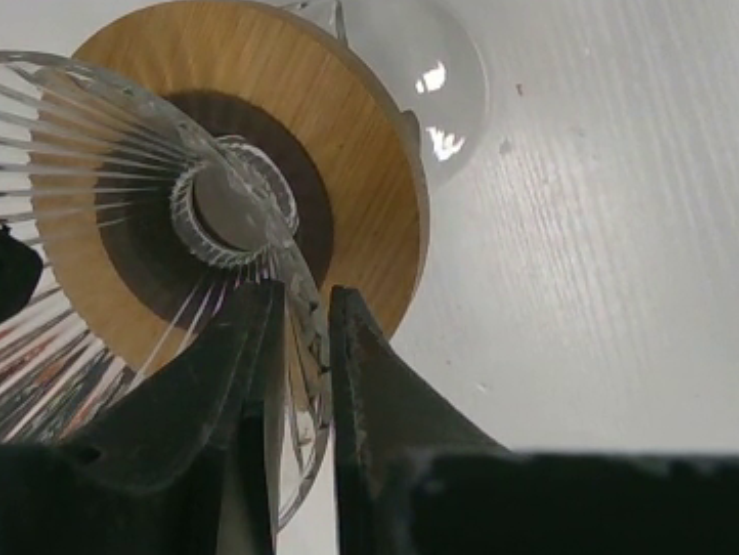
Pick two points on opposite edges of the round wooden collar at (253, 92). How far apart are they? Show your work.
Physical span ≈ 7.7 cm
Opposite edges: (160, 4), (424, 253)
Span in pixels = √((424 − 160)² + (253 − 4)²) = 363 px
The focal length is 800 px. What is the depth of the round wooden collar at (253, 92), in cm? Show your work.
Distance from the camera = focal length × physical span / span in pixels = 800 × 7.7 / 363 = 17.0 cm
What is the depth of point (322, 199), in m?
0.17
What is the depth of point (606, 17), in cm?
28.2
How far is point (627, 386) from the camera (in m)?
0.32
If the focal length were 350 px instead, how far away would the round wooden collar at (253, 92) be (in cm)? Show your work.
Distance from the camera = focal length × physical span / span in pixels = 350 × 7.7 / 363 = 7.4 cm
